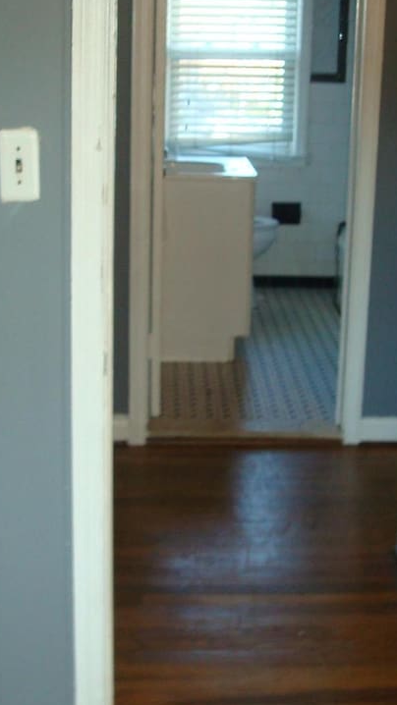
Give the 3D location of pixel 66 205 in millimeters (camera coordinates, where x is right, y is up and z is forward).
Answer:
(-235, 261, 1899)

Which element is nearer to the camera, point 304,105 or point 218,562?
point 218,562

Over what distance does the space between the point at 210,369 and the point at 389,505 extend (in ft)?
4.70

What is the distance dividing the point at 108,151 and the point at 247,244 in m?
2.84

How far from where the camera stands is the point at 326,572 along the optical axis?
9.97ft

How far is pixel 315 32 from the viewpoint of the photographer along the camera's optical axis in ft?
19.8

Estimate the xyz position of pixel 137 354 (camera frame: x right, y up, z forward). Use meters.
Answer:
(-0.22, -0.01, 3.90)

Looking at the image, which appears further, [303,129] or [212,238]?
[303,129]

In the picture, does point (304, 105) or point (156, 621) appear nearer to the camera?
point (156, 621)

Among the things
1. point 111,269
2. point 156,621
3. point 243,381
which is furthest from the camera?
point 243,381

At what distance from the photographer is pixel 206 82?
238 inches

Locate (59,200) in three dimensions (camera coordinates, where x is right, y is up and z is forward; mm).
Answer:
(-247, 270, 1899)

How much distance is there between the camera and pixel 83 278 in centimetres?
194

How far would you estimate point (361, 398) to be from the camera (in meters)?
3.96

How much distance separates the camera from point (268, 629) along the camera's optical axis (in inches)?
108

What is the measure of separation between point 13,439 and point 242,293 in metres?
2.82

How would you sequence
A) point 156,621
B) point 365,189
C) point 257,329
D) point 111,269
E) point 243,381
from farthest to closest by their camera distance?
1. point 257,329
2. point 243,381
3. point 365,189
4. point 156,621
5. point 111,269

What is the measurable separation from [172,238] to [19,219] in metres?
2.79

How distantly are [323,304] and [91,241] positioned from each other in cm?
419

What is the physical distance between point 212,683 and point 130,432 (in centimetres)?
153

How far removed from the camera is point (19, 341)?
1962mm

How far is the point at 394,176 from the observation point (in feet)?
12.3

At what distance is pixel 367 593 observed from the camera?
2936mm
